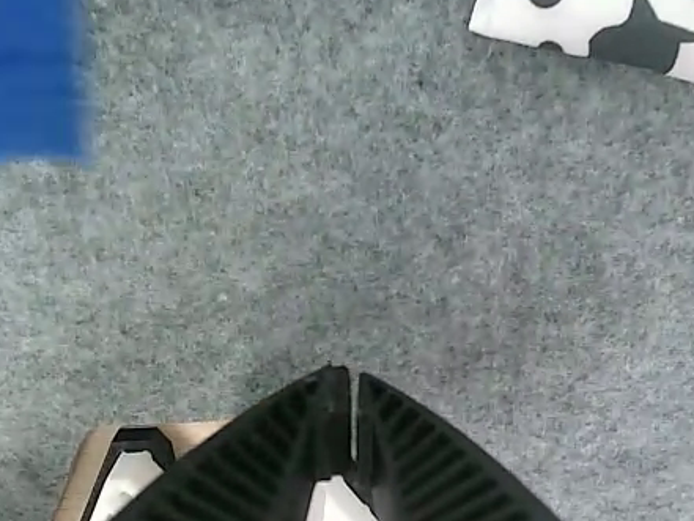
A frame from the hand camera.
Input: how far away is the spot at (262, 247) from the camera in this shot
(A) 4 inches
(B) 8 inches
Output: B
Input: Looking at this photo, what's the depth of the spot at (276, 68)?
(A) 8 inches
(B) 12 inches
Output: A
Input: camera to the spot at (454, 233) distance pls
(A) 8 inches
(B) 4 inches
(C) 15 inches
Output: A
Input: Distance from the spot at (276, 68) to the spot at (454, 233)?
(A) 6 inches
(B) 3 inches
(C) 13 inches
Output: B
